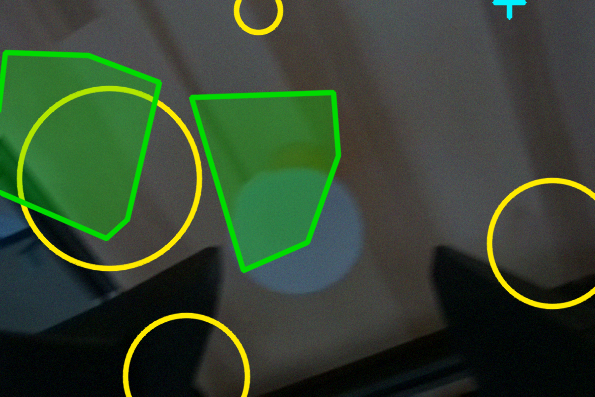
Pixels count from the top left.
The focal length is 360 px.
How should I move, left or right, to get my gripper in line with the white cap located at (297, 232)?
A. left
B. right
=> A
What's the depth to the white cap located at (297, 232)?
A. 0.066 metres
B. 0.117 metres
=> B
